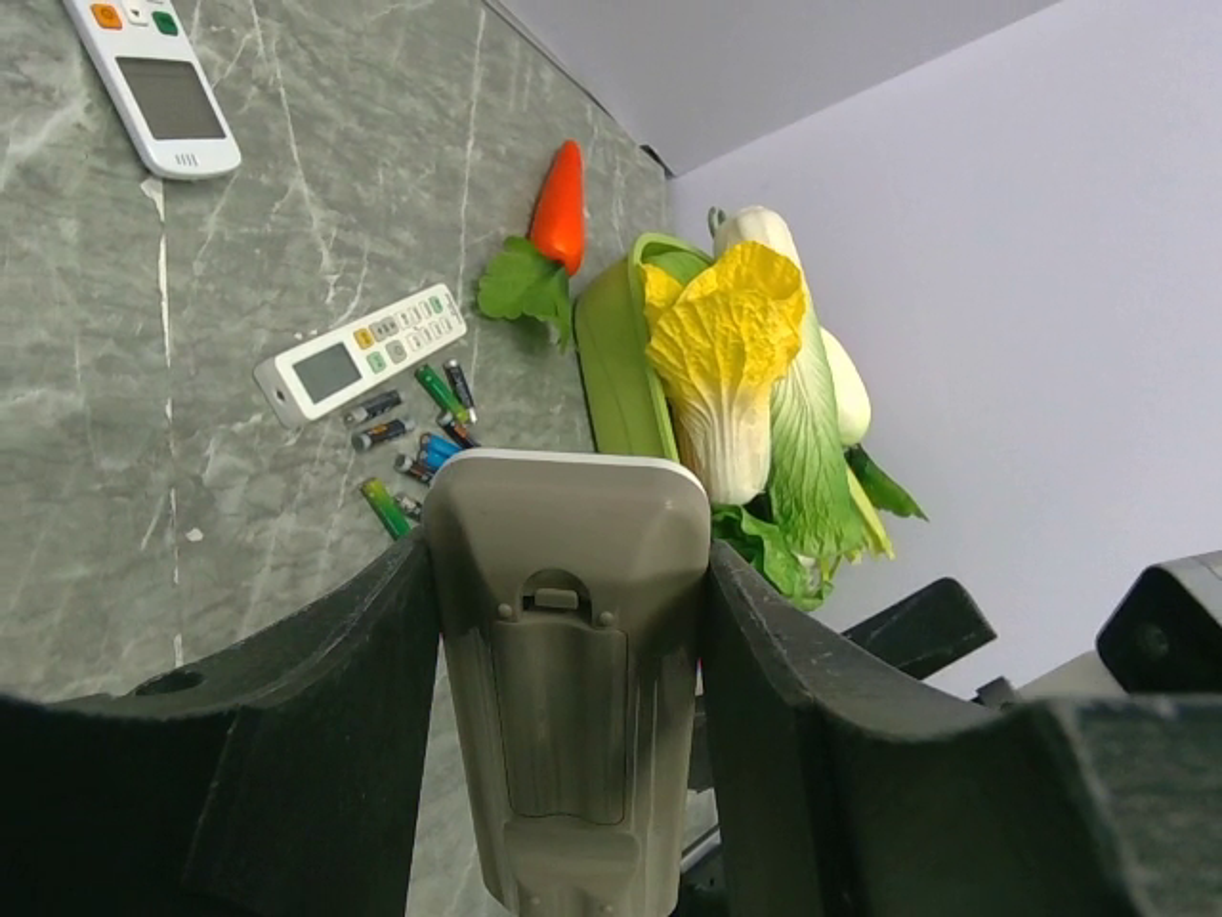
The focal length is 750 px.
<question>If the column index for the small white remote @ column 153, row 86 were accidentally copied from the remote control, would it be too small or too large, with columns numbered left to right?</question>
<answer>Too large.</answer>
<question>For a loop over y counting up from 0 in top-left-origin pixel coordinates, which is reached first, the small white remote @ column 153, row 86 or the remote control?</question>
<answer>The small white remote.</answer>
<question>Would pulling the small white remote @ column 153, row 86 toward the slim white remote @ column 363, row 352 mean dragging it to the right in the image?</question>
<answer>Yes.</answer>
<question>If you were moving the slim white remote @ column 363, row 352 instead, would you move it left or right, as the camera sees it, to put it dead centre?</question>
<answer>Right.</answer>
